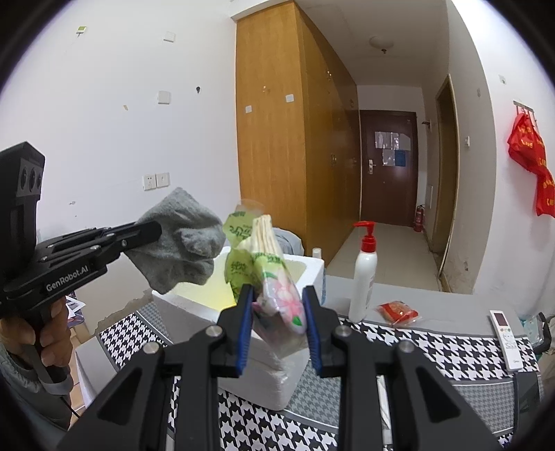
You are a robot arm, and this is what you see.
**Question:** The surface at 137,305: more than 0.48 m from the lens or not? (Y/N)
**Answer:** Y

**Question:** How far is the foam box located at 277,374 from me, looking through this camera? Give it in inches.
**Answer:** Roughly 7.2 in

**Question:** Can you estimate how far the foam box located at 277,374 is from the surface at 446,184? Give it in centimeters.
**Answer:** Roughly 277.2 cm

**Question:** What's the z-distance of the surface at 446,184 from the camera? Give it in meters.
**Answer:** Roughly 1.903 m

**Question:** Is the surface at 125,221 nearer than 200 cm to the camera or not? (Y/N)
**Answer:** Y

